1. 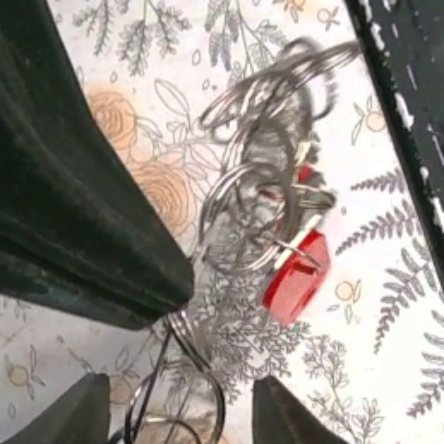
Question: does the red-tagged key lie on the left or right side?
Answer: right

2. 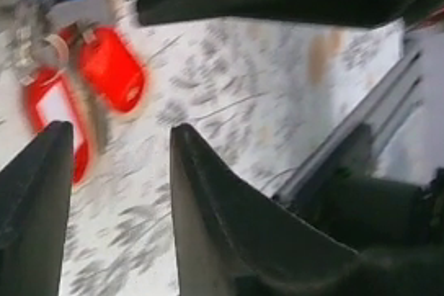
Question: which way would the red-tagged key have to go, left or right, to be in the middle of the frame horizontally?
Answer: right

